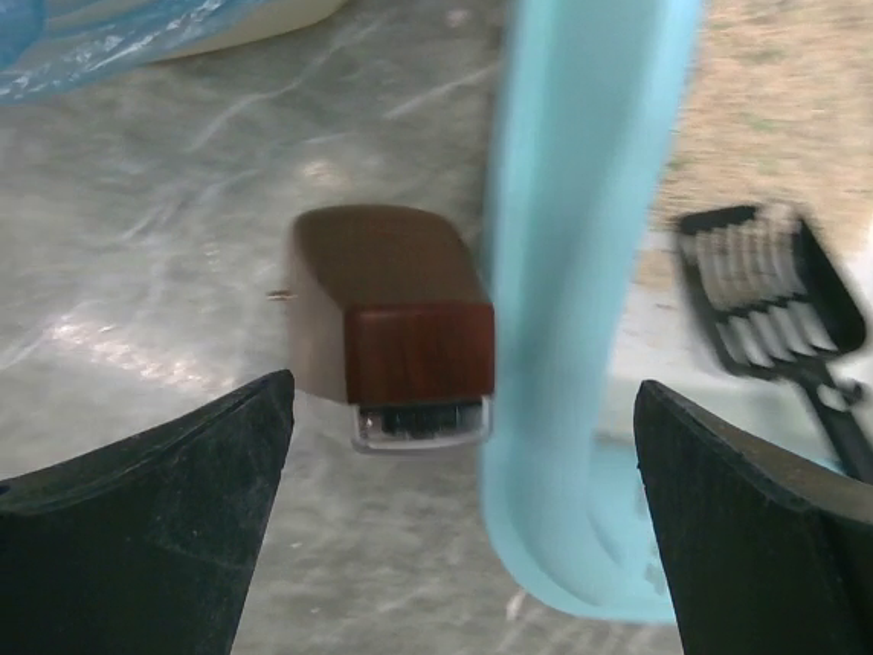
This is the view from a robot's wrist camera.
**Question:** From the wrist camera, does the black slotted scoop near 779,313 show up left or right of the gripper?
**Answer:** right

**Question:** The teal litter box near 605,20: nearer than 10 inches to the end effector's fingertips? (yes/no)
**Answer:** yes

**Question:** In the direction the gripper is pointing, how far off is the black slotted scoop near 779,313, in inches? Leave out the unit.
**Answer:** 6

